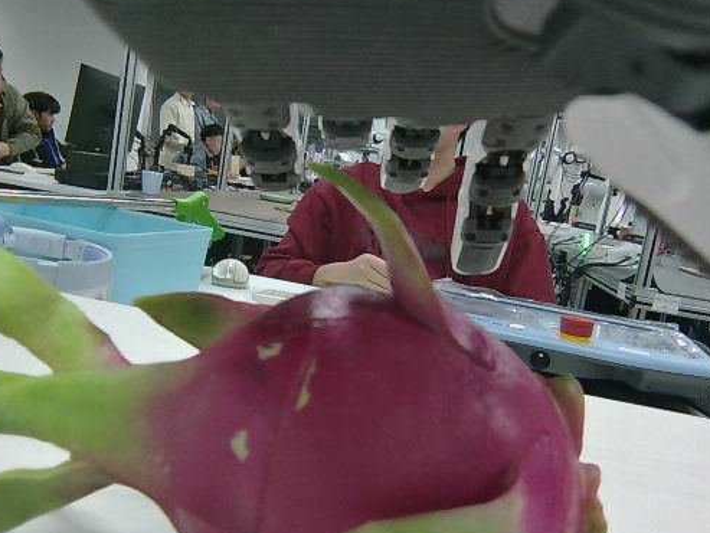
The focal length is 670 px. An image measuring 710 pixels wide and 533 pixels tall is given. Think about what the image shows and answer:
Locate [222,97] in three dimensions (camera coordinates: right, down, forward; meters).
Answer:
(-0.019, -0.025, 0.097)

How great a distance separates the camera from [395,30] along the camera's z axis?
0.08 m

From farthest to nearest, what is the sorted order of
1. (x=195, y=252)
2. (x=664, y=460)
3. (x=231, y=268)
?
(x=231, y=268)
(x=195, y=252)
(x=664, y=460)

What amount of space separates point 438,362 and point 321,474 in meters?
0.04

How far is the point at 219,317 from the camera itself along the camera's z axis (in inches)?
8.77

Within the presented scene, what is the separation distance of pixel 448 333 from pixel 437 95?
0.08 metres

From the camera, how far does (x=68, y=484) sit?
0.18 metres

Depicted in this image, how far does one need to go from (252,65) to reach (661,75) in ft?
0.17

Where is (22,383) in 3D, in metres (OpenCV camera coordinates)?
(-0.073, 0.026, 0.146)

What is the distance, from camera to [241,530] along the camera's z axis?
143 millimetres

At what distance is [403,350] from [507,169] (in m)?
0.05

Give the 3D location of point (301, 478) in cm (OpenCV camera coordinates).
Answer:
(-1.1, 4.5, 14.1)

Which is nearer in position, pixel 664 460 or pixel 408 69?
pixel 408 69

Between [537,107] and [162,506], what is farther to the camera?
[162,506]

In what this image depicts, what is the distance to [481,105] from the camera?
0.305ft

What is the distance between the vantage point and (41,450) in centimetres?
27.4

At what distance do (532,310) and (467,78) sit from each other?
2.123 ft

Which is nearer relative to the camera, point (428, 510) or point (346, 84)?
point (346, 84)

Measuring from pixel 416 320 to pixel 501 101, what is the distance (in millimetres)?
84

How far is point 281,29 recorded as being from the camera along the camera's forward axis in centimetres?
8.3

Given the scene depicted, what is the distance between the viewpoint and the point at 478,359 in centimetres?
16.4

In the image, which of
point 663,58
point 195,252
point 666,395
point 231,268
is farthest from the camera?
point 231,268

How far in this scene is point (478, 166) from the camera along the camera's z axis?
162 millimetres
